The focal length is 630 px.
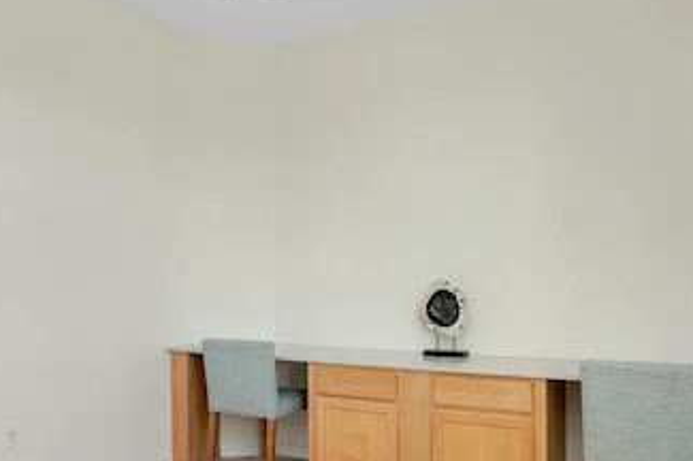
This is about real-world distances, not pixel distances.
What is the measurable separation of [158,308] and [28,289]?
2.68 ft

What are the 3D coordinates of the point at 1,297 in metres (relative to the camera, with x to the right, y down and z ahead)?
(-1.62, 0.32, 2.96)

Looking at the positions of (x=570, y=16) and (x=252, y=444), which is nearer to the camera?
(x=570, y=16)

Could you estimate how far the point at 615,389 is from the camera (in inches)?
92.0

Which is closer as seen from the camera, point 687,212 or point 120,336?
point 687,212

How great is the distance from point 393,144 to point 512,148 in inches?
28.6

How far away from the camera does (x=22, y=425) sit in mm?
2982

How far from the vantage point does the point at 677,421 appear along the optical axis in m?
2.22

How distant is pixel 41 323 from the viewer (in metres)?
3.12

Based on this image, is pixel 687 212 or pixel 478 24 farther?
pixel 478 24

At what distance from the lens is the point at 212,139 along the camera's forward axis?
13.5 ft

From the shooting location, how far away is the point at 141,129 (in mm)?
3777

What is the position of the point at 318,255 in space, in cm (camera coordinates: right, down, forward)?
(-17, 17, 397)

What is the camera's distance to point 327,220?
156 inches

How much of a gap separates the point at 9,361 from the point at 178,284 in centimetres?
111

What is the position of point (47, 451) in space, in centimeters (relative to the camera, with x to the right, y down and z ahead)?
(-150, 111, 307)

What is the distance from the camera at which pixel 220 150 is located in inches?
163

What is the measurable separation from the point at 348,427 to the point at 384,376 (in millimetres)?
352

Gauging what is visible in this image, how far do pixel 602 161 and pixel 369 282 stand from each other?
56.8 inches

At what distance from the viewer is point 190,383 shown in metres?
3.67

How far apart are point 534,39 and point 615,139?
2.29 feet
